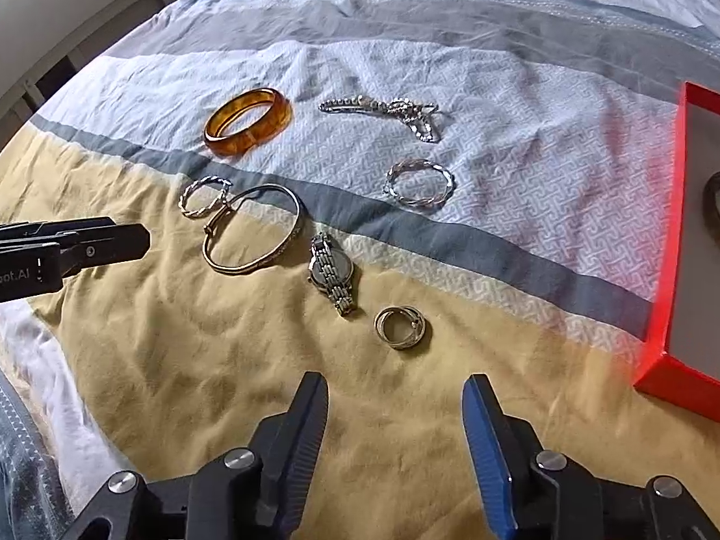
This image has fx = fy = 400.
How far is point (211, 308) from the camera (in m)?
0.201
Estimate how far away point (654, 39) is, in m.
0.296
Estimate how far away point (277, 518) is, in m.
0.063
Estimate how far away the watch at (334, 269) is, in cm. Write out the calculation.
Physical size ≈ 2.2 cm
Edge pixels: (316, 287), (348, 258)
Size in the image = √((348 - 316)² + (287 - 258)²) = 43 px
Depth = focal length · physical size / size in the image = 400 · 2.2 / 43 = 20.5 cm
